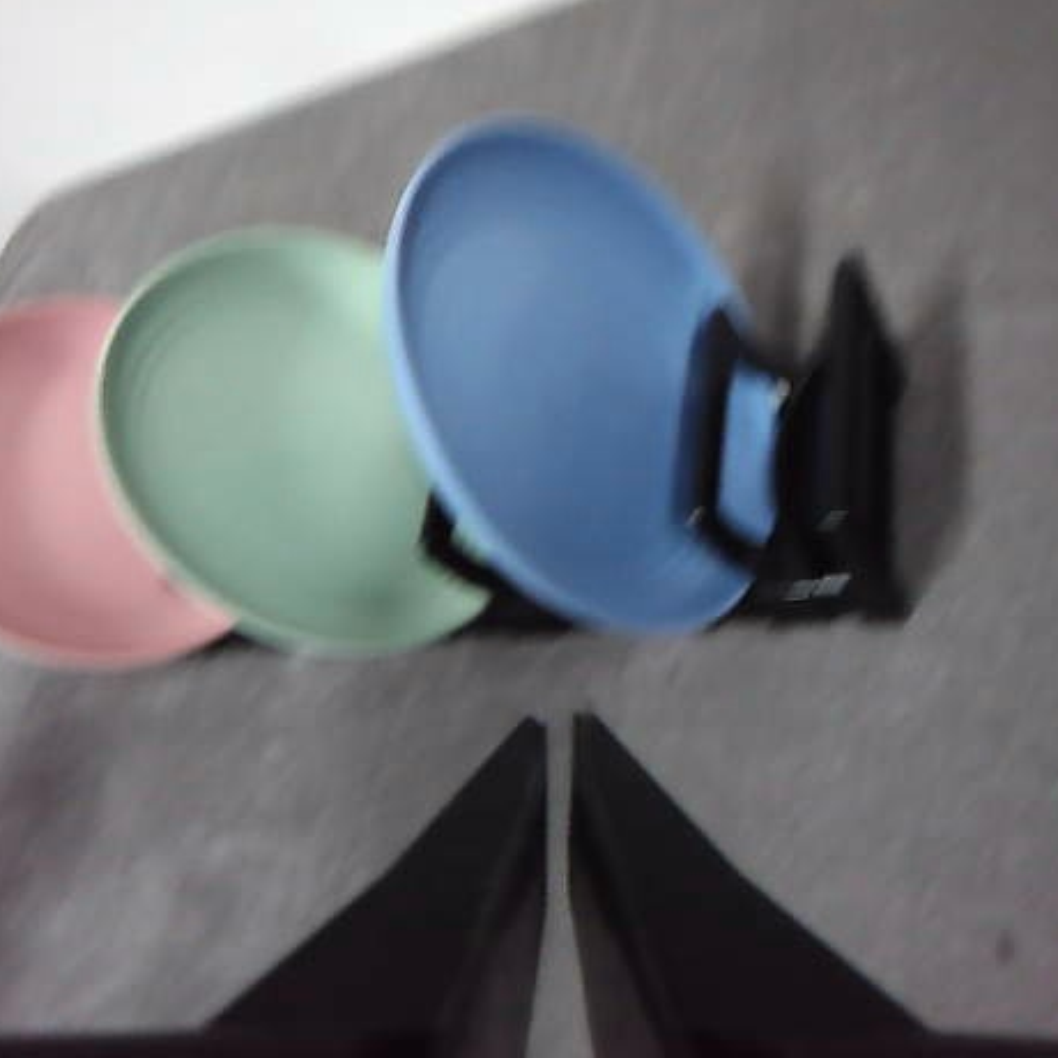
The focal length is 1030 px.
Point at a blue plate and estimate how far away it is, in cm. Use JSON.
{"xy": [553, 288], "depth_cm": 39.7}
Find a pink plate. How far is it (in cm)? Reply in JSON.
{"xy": [12, 534], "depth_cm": 51.8}
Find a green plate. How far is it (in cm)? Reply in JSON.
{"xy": [267, 472], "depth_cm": 45.0}
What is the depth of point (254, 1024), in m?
0.067
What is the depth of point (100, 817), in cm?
54.2
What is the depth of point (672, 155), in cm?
58.6
